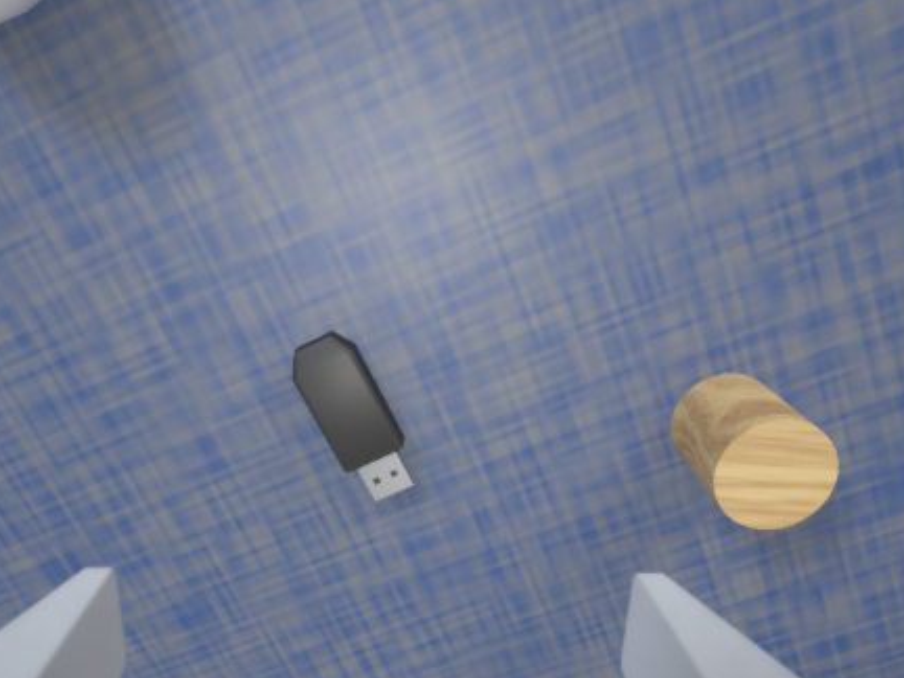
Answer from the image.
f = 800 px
[request] left or right of the gripper, the cylinder?
[reply] Right.
[request] To center the gripper's aim on point (547, 323), which vertical direction in the camera picture?
[reply] Up.
[request] What side-to-side motion aligns the claw with the USB stick?
[reply] Left: 0.7 cm.
